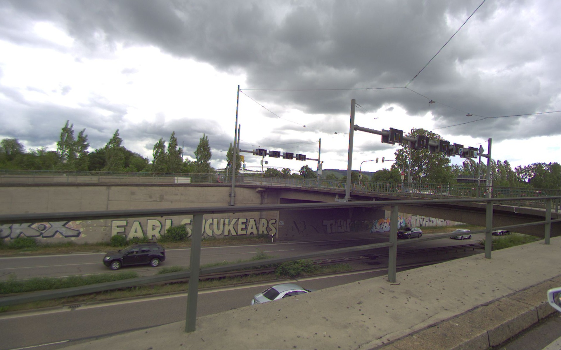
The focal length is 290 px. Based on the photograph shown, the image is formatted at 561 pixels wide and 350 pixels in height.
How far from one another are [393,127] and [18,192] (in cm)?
3442

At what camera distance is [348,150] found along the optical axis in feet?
82.0

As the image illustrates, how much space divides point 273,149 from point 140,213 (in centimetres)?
3167

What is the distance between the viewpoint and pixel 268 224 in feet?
124

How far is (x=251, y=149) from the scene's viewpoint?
182 feet

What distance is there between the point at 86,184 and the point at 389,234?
135ft

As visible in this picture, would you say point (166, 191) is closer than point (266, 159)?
Yes

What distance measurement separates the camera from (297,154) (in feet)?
201

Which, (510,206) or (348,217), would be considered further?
(348,217)

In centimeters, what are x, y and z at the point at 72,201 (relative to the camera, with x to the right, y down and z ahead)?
(-2006, 222, 2742)

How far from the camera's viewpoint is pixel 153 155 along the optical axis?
41.6m

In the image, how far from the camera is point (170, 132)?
49143 millimetres

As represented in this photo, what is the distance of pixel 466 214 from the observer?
60.3 feet

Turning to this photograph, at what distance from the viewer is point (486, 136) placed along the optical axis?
38246 millimetres

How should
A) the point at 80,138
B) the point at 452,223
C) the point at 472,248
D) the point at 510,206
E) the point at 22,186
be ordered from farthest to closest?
1. the point at 452,223
2. the point at 80,138
3. the point at 472,248
4. the point at 22,186
5. the point at 510,206

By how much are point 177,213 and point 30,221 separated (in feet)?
41.4

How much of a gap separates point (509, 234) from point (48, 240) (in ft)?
187

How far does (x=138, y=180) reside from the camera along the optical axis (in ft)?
118

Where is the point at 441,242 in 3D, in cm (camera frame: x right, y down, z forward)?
(2184, 866, 3954)

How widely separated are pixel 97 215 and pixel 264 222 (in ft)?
60.7

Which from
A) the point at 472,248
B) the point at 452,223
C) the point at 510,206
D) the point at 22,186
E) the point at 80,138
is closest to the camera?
the point at 510,206

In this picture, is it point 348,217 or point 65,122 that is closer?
point 65,122

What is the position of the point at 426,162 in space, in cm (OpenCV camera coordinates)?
(3934, -387, 7850)
